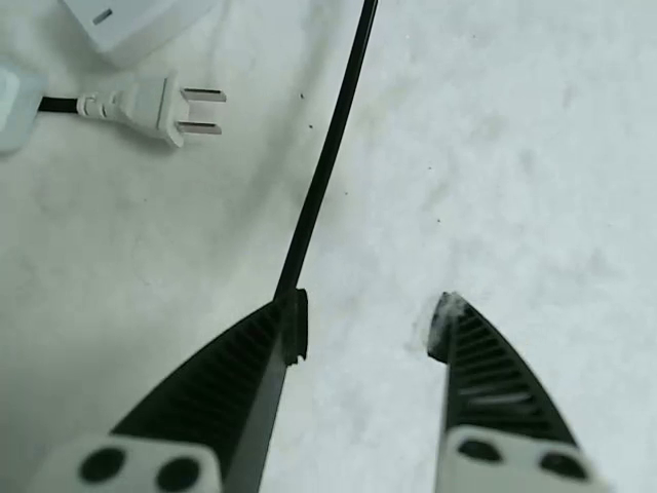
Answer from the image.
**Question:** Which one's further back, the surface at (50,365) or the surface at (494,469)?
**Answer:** The surface at (50,365)

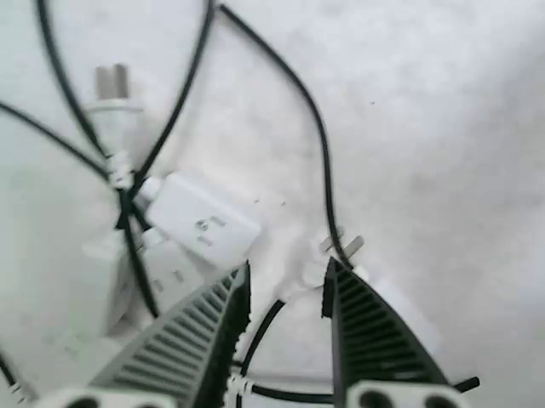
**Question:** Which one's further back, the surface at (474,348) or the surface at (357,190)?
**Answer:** The surface at (474,348)

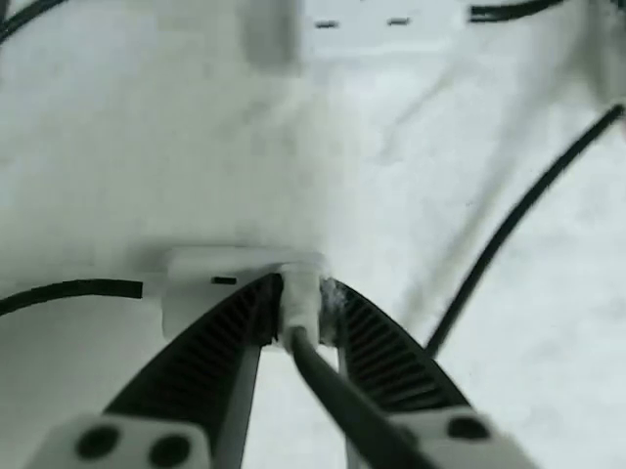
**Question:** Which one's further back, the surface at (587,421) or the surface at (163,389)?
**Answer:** The surface at (587,421)

